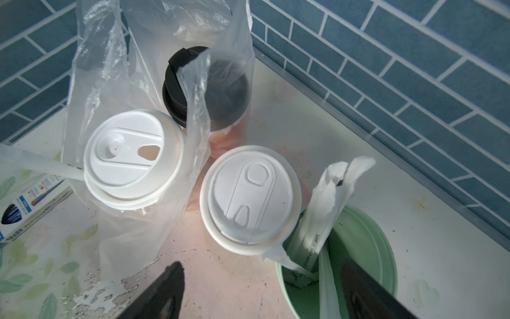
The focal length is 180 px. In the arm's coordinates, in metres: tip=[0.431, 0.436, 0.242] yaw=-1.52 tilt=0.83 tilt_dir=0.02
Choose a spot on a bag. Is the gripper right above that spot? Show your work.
Bag: at (117, 80)
Going straight down, the gripper lands at: (256, 259)
Error right in the picture ~ -0.122 m
Error up in the picture ~ 0.129 m
Picture right, in the arm's axes = (cos(yaw), sin(yaw)) = (cos(-1.52), sin(-1.52)) = (0.051, -0.999)
Picture up, in the arm's axes = (-sin(yaw), cos(yaw)) = (0.999, 0.051)
Move = error right * picture right + error up * picture up = -0.122 * (0.051, -0.999) + 0.129 * (0.999, 0.051) = (0.123, 0.128) m
Target = tip + move = (0.431, 0.436) + (0.123, 0.128) = (0.554, 0.564) m
Distance to move = sqrt(0.123**2 + 0.128**2) = 0.178 m
Lined up (within 0.02 m)? 0.178 >= 0.02, so no
